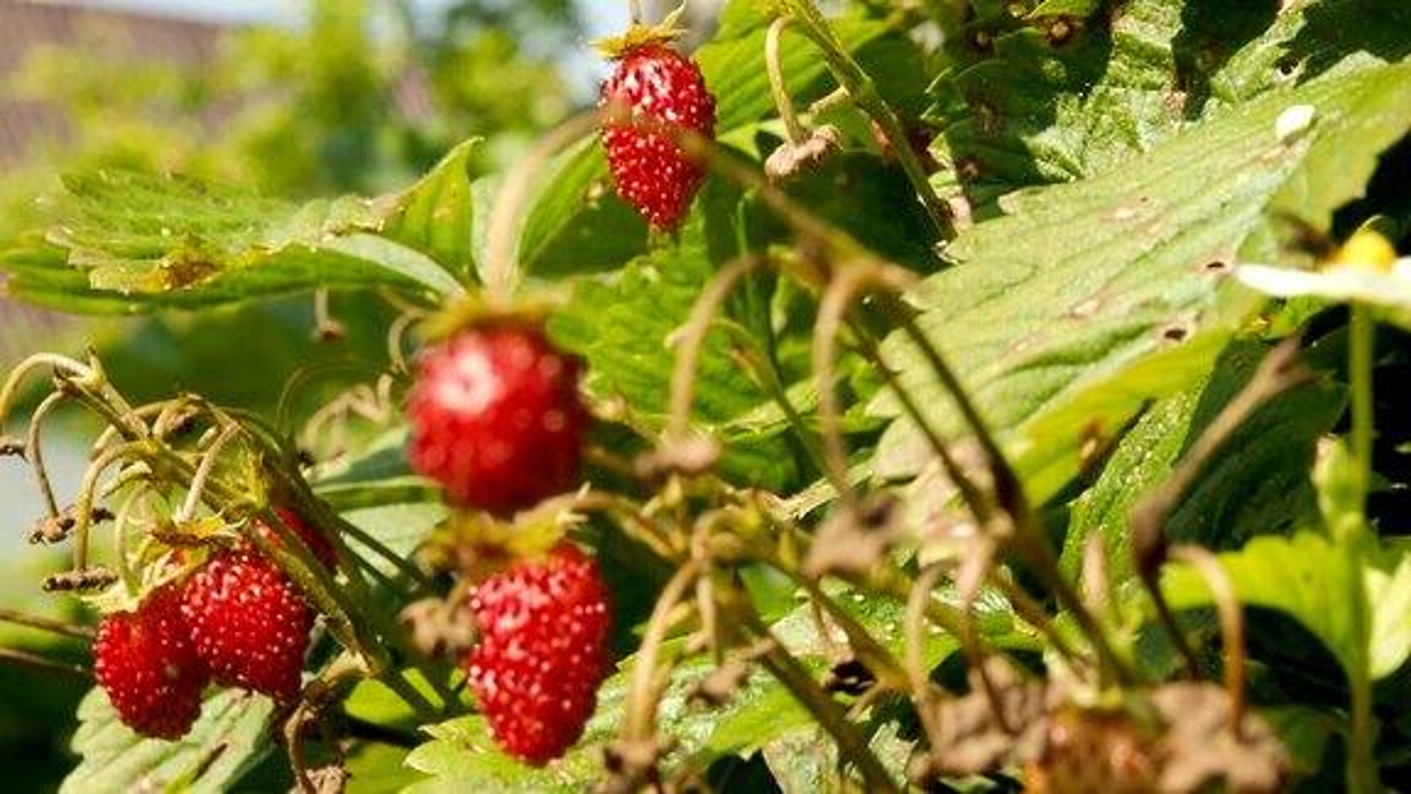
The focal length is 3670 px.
Operator: Need depth of the strawberry stem near x=513, y=207 from the camera. Measure in mm. Number only.
Robot: 229
Operator: From the camera's point of view, which is nearer: the green leaf near x=1226, y=481 or the ripe red strawberry near x=540, y=653?
Robot: ripe red strawberry
Operator: Report the depth value at the strawberry calyx near x=483, y=317. Measure in mm. Number only.
Robot: 234
Operator: open gripper how much for the ripe red strawberry near x=540, y=653 in mm? Number only.
Robot: 10
Operator: Measure longest side of the ripe red strawberry near x=540, y=653. Measure in mm. Number only.
Robot: 16
